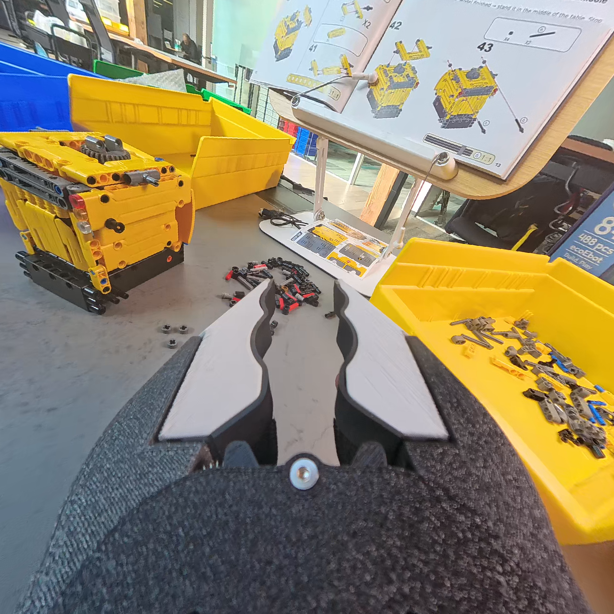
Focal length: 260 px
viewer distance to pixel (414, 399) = 7.1 cm
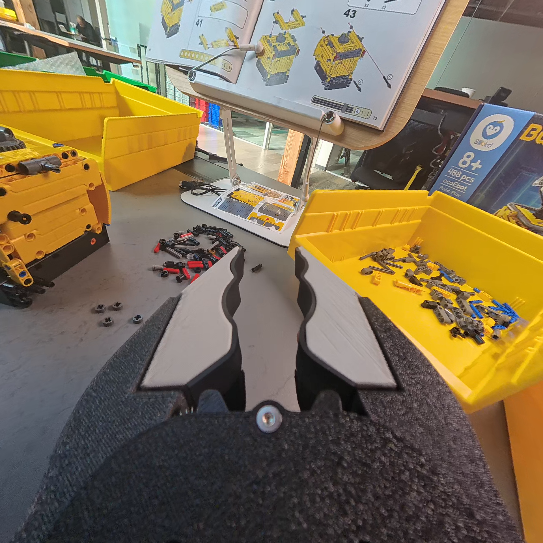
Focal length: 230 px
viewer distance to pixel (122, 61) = 246.0 cm
